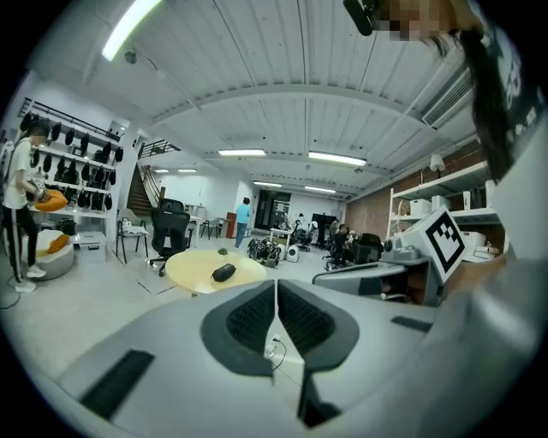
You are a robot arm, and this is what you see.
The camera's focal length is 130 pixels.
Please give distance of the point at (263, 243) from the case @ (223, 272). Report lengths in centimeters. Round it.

roughly 245 centimeters

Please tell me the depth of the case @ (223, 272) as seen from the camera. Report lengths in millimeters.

About 566 millimeters from the camera.

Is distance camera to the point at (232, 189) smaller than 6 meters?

Yes.

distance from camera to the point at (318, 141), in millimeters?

About 2503 millimeters from the camera.

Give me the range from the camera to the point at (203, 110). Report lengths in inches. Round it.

75 inches or so.

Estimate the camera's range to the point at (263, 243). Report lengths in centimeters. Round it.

I'd say 299 centimeters.

